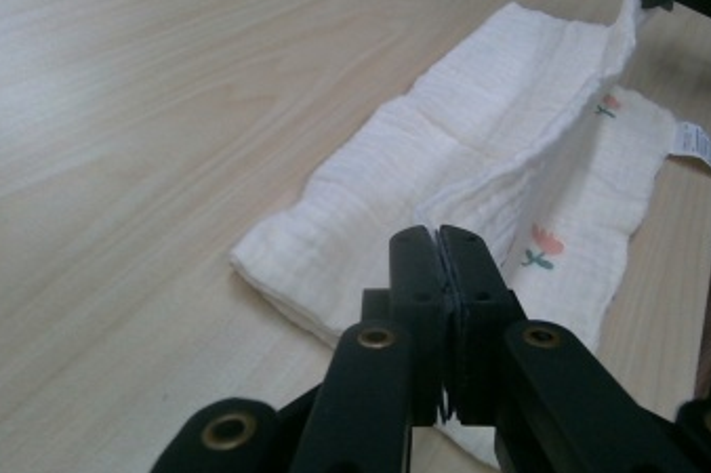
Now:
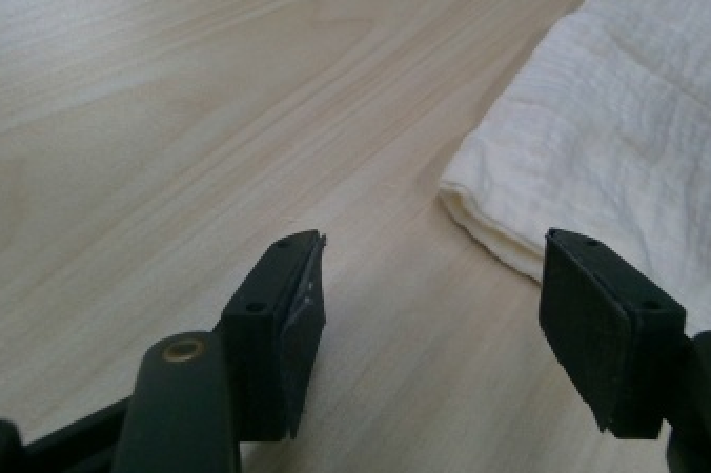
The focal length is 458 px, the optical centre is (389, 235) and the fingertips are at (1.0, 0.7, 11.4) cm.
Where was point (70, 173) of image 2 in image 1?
[29, 235]
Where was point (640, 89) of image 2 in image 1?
[445, 159]
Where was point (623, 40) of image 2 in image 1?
[433, 117]
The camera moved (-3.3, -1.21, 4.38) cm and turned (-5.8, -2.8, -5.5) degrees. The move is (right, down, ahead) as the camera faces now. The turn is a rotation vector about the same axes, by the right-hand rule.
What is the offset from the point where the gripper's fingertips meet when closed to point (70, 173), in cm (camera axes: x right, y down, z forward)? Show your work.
Match in image 1: (29, 235)
Lens distortion: small
With the camera's turn undone = (29, 235) rotated by (5.8, 2.8, 5.5) degrees = (65, 157)
Shift in y = 157 - 173 = -16 px
Pixels from centre = 157 - 235 = -78 px
Depth = (focal length × move down - pixels from centre × move ahead) / shift = (458 × (-1.21) - (-78) × 4.38) / (-16) = (-554.18 - (-341.64)) / (-16) = -212.54 / (-16) = 13.3 cm
Right of the camera = (x - centre x) × depth / focal length = (70 - 389) × 13.3 / 458 = -9.3 cm
Down from the camera = (y - centre y) × depth / focal length = (173 - 235) × 13.3 / 458 = -1.8 cm
Offset = (right, down, depth) - fingertips = (-9.3, -1.8, 13.3) - (1.0, 0.7, 11.4) = (-10.3, -2.5, 1.9) cm
Between the fingers? no
